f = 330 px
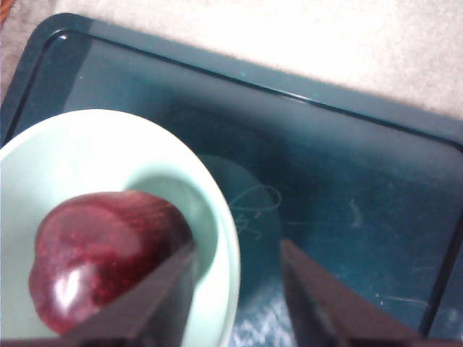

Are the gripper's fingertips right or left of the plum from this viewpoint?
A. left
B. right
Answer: B.
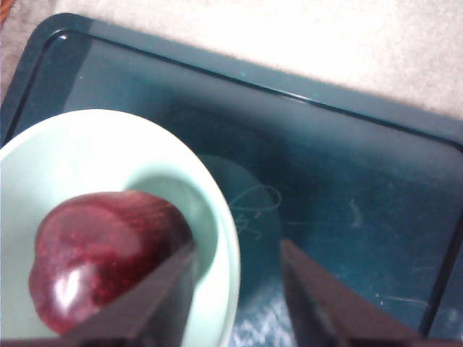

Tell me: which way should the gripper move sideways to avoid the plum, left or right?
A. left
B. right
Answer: B.
